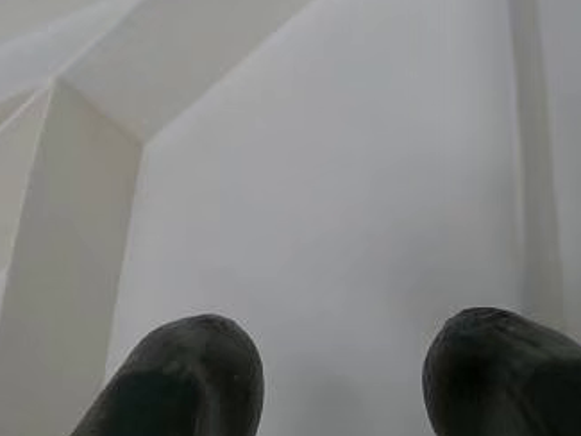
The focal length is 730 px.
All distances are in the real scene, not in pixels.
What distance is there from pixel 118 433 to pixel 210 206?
115 mm

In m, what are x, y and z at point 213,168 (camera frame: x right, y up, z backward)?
(-0.019, 0.012, -0.184)

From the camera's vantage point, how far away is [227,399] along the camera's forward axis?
7.9cm

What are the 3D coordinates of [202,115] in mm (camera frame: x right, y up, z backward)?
(-23, 27, -194)

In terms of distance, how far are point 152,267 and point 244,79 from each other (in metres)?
0.059

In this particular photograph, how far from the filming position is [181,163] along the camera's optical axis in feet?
0.616

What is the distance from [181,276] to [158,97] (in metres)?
0.055

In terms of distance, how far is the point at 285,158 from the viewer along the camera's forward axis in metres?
0.178

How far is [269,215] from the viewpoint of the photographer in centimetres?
17.2

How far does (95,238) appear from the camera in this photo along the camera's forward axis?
0.593 ft

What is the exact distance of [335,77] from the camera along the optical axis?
18.2 cm

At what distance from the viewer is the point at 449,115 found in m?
0.153

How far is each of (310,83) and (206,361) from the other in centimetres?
11.9

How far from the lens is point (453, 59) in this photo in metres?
0.160

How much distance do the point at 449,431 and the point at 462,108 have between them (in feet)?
0.266

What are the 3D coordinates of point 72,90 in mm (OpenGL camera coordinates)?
(-57, 33, -194)

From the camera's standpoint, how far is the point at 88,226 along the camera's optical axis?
7.14 inches
